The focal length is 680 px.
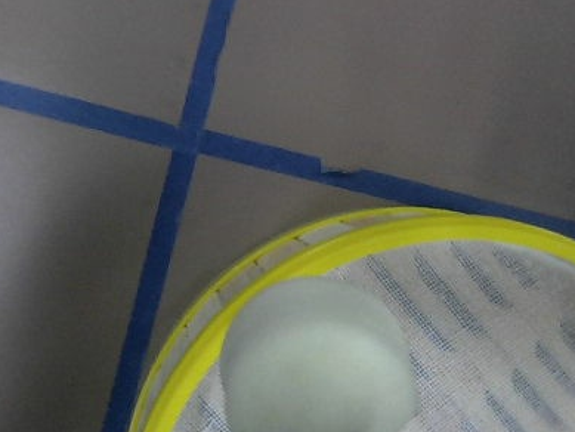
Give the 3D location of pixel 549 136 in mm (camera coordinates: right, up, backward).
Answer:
(108, 33, -292)

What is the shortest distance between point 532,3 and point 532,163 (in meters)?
0.07

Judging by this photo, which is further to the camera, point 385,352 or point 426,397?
point 426,397

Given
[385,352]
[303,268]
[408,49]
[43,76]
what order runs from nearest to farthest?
1. [385,352]
2. [303,268]
3. [43,76]
4. [408,49]

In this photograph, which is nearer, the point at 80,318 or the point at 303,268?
the point at 303,268

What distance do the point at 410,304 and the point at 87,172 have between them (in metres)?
0.13

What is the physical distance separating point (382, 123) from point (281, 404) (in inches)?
6.11

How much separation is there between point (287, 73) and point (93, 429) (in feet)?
0.54

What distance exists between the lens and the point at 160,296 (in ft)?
0.89

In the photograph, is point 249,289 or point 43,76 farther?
point 43,76

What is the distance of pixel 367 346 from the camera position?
0.518ft

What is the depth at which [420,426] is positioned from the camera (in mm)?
267

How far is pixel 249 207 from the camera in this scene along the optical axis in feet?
0.90

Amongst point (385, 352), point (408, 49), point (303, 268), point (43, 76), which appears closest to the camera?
point (385, 352)

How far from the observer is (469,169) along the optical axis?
288 mm

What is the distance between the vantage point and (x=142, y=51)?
26.3cm

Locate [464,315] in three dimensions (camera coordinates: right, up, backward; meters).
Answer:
(0.067, -0.038, -0.266)

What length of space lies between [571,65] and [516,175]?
50 mm

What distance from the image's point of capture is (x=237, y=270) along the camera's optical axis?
0.27 m

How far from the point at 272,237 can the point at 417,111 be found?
78 mm

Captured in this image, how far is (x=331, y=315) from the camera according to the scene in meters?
0.16

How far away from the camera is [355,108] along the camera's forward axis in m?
0.28

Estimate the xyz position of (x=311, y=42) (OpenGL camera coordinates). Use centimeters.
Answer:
(0.9, 6.9, -27.3)
